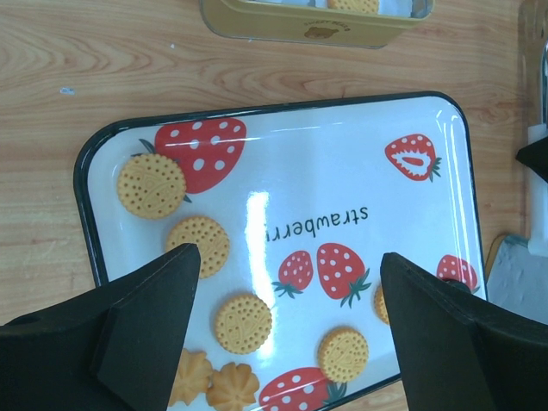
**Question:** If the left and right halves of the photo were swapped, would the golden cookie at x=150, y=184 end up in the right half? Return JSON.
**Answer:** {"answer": "yes"}

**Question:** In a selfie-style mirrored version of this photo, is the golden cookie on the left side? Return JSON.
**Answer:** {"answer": "no"}

